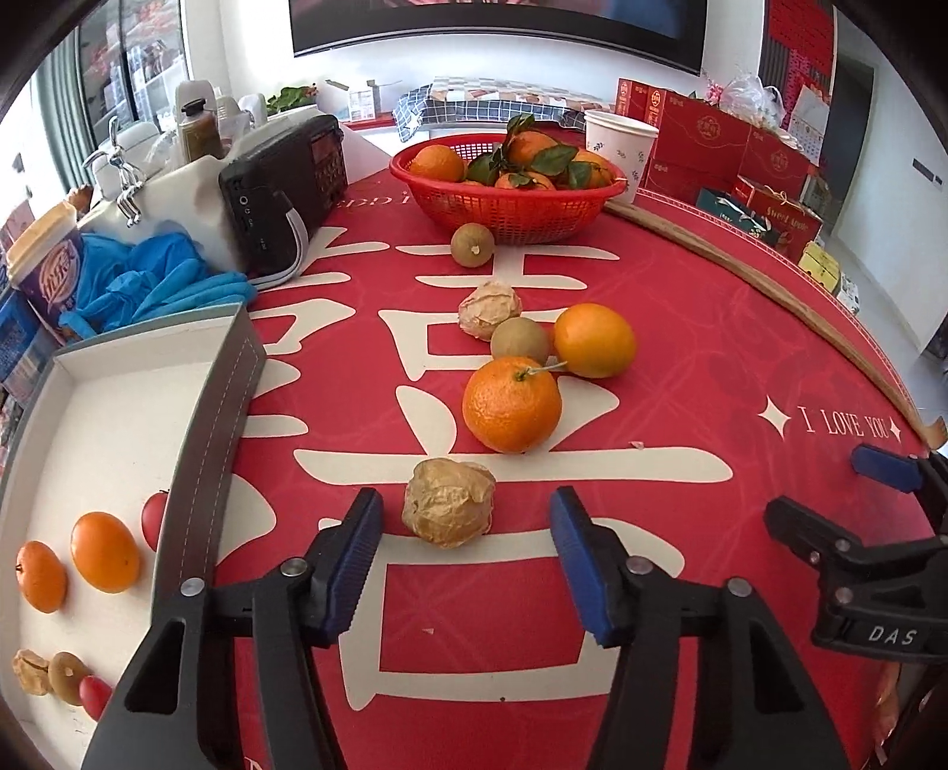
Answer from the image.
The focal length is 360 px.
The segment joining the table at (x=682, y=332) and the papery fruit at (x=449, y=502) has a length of 16.5 centimetres.
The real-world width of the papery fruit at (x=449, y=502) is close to 2.7 centimetres.
